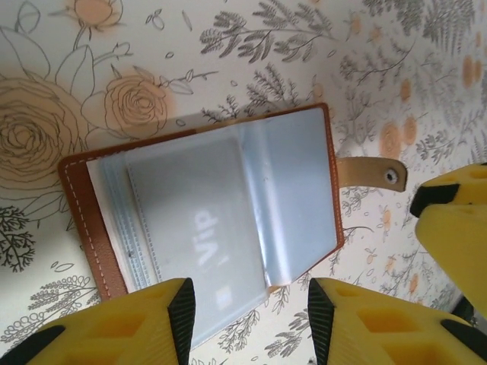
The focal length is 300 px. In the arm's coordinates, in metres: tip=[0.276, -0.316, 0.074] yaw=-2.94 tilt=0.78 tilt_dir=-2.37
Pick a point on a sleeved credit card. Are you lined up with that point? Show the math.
Sleeved credit card: pixel (190, 220)
Where the gripper would land, going straight down: (182, 257)
Offset right in the picture ≈ 0.004 m
Offset up in the picture ≈ 0.015 m
Picture right, in the arm's axes = (cos(yaw), sin(yaw)) = (cos(-2.94), sin(-2.94)) = (-0.980, -0.200)
Picture up, in the arm's axes = (-sin(yaw), cos(yaw)) = (0.200, -0.980)
Move = offset right × picture right + offset up × picture up = 0.004 × (-0.980, -0.200) + 0.015 × (0.200, -0.980) = (-0.001, -0.015) m
Goal = tip + move = (0.276, -0.316) + (-0.001, -0.015) = (0.275, -0.331) m
Distance to move = √((-0.001)² + (-0.015)²) = 0.015 m
Lined up (within 0.02 m)? 0.015 < 0.02, so yes
